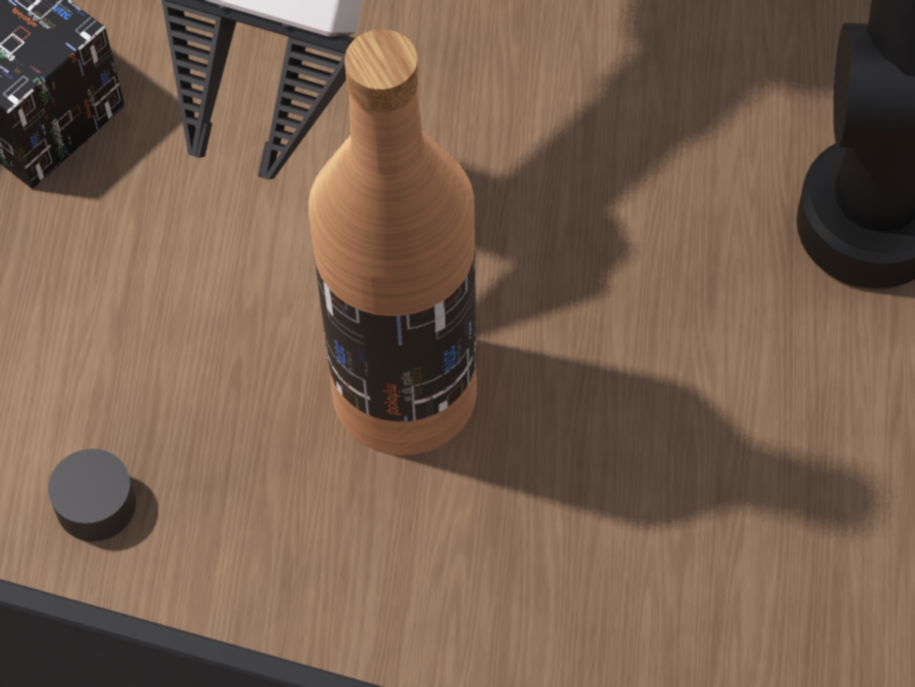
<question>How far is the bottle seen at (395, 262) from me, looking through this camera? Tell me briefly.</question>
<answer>1046mm or so.</answer>
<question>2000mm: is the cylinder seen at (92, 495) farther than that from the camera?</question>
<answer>no</answer>
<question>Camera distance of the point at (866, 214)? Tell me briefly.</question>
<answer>It's 1223mm away.</answer>
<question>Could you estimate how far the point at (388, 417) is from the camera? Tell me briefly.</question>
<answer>Close to 1177mm.</answer>
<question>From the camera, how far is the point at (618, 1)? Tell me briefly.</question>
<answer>Depth: 1351mm.</answer>
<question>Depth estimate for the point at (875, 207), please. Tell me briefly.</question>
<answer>Close to 1216mm.</answer>
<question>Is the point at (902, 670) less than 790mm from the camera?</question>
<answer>no</answer>
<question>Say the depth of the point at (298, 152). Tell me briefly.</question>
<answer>Depth: 1304mm.</answer>
